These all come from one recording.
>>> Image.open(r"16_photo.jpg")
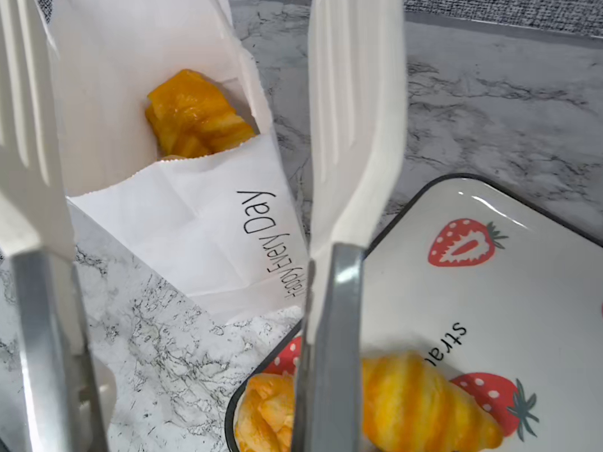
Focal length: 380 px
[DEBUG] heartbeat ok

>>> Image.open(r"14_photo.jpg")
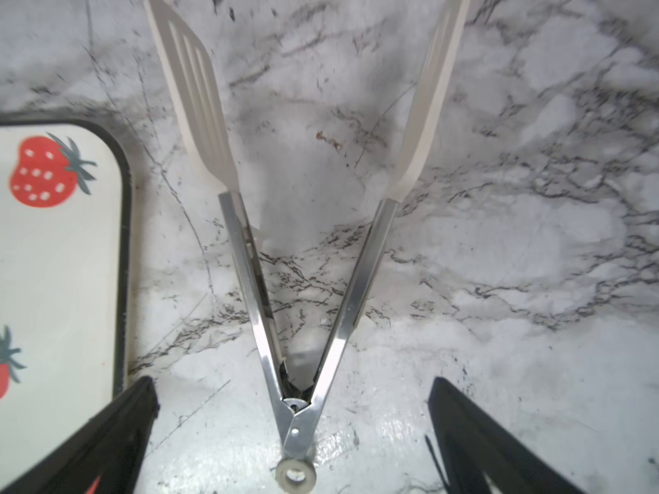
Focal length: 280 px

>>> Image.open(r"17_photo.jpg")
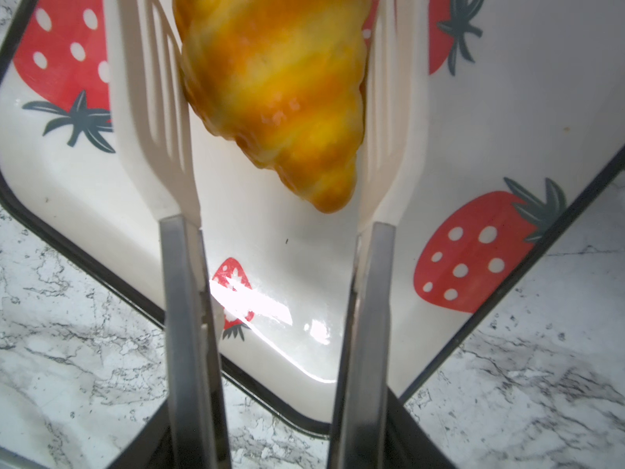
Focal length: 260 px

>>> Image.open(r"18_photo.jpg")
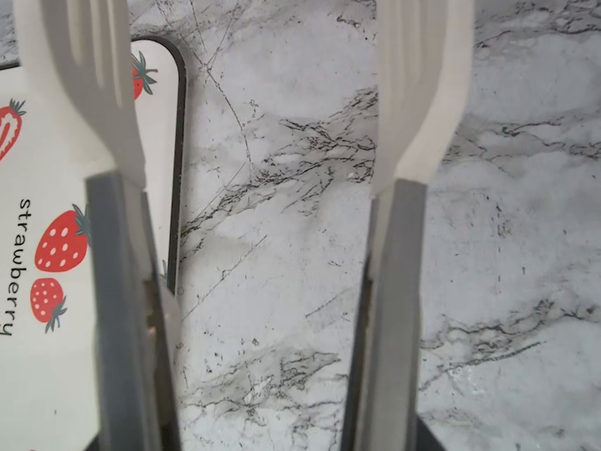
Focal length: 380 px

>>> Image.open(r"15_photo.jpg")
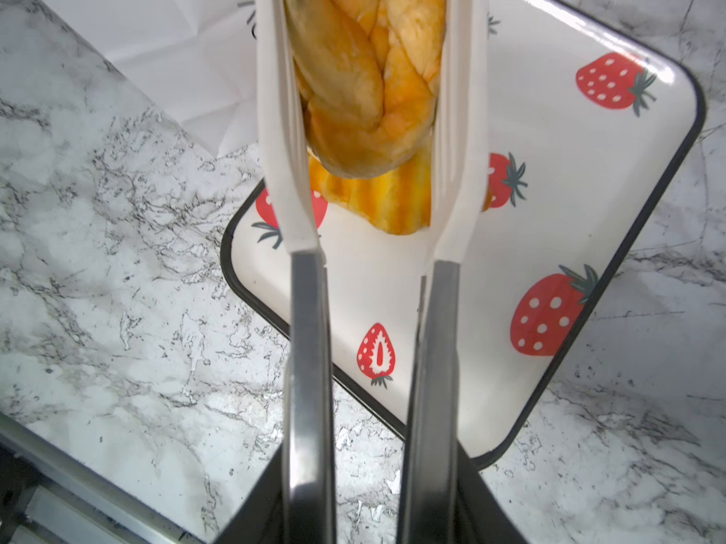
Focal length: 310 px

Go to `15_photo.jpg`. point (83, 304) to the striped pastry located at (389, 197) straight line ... 29.0 centimeters.
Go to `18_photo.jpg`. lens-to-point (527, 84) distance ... 24.5 centimeters.
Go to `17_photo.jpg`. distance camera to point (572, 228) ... 15.6 centimeters.
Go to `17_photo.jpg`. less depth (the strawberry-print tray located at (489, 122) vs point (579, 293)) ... The strawberry-print tray located at (489, 122).
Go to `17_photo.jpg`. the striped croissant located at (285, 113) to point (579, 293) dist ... 18.8 centimeters.
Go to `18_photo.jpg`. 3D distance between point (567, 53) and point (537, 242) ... 11.3 centimeters.
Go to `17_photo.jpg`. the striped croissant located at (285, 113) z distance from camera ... 8.3 centimeters.
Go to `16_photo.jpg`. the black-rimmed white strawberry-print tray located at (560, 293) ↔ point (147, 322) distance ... 40.9 centimeters.
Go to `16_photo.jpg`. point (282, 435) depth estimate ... 32.4 centimeters.
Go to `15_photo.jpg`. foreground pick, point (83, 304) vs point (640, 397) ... Point (640, 397).
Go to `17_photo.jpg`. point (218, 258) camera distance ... 14.9 centimeters.
